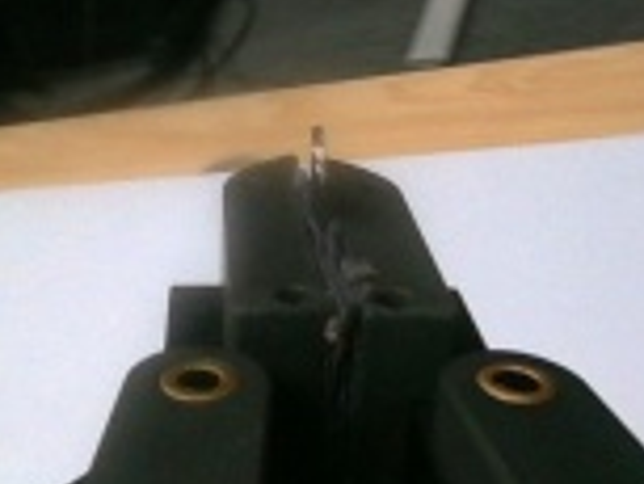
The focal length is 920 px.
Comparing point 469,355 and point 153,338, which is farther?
point 153,338

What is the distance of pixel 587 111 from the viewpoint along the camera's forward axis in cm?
46.7

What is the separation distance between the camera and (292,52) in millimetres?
1747

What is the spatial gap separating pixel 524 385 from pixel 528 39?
154.1cm

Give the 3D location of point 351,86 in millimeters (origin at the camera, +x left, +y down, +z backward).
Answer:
(-16, -93, -547)

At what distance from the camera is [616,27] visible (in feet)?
4.897

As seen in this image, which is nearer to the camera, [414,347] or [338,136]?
[414,347]

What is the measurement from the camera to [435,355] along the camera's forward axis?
8.1 cm

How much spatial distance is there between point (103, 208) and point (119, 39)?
4.159ft

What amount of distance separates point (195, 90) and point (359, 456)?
1.717 metres

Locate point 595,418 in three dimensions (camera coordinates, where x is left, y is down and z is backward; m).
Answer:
(-0.020, 0.013, -0.071)

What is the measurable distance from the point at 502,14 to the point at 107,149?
1.181 meters

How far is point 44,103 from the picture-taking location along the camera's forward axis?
5.625 ft

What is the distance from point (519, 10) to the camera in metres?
1.618

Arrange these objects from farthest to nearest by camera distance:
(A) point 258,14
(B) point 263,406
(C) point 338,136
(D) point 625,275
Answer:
(A) point 258,14
(C) point 338,136
(D) point 625,275
(B) point 263,406

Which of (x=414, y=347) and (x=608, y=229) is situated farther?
(x=608, y=229)

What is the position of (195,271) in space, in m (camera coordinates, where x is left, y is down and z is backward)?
(0.063, 0.014, -0.444)

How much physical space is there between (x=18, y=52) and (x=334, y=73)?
23.18 inches

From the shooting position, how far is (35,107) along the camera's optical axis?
1.709 meters

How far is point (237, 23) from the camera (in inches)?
75.26

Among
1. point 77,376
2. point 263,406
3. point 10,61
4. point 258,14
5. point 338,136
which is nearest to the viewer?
point 263,406

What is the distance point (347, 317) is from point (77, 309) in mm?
392

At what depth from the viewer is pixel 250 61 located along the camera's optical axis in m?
1.781
